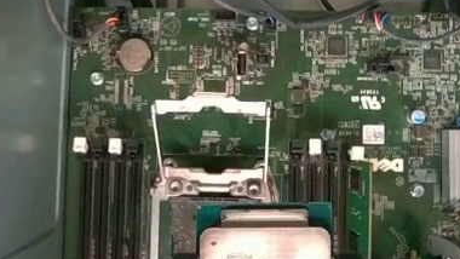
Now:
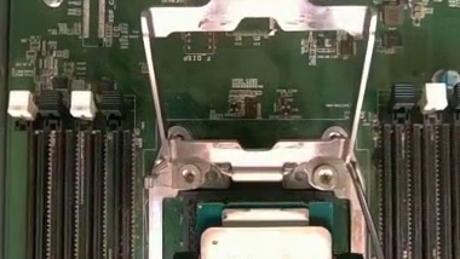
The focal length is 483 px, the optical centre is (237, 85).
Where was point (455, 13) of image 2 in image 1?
[336, 95]
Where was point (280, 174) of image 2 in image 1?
[227, 188]
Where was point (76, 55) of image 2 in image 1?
[110, 114]
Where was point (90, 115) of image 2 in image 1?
[119, 152]
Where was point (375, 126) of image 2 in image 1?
[286, 161]
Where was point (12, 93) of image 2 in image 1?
[75, 138]
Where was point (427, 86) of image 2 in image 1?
[310, 140]
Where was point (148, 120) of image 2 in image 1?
[152, 154]
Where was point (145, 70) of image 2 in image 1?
[151, 124]
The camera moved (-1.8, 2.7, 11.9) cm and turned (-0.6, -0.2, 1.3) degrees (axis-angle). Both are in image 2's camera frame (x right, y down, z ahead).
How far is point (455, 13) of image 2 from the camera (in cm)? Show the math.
In image 1: (336, 95)
Lens distortion: small
Corrected for the turn = (336, 95) rotated by (0.6, 0.2, -1.3) degrees = (338, 88)
Parallax in x = 338 - 455 = -117 px
Pixels from centre = 338 - 237 = 101 px
Depth = (focal length * move right - pixels from centre * move ahead) / parallax = (483 * (-1.8) - 101 * 11.9) / (-117) = (-869.4 - 1201.9) / (-117) = -2071.3 / (-117) = 17.7 cm
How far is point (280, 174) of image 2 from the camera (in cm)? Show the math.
In image 1: (227, 188)
Lens distortion: small
Corrected for the turn = (227, 188) rotated by (0.6, 0.2, -1.3) degrees = (231, 183)
Parallax in x = 231 - 280 = -49 px
Pixels from centre = 231 - 237 = -6 px
Depth = (focal length * move right - pixels from centre * move ahead) / parallax = (483 * (-1.8) - (-6) * 11.9) / (-49) = (-869.4 - (-71.4)) / (-49) = -798 / (-49) = 16.3 cm
